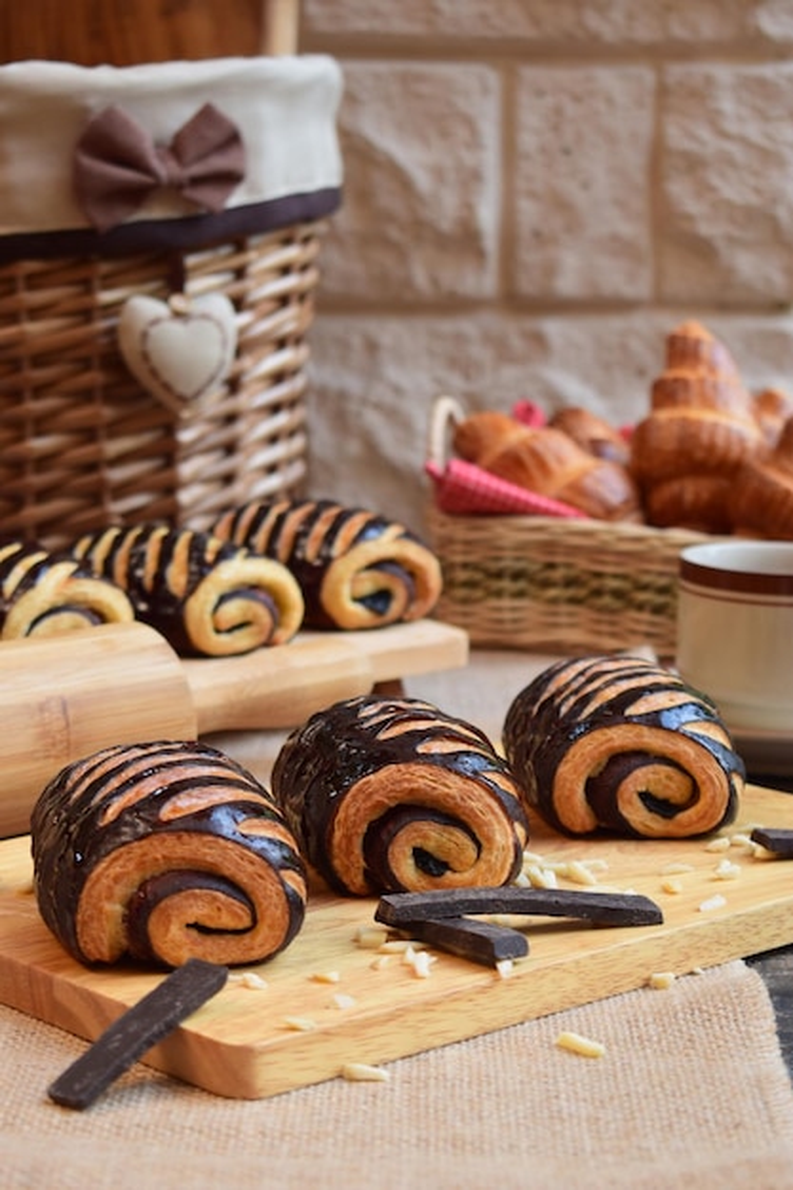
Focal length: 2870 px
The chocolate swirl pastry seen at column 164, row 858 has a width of 7.0 centimetres.
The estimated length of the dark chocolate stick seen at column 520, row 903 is 9.0 centimetres.
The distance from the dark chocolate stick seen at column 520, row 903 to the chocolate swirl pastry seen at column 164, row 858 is 11.6 centimetres.
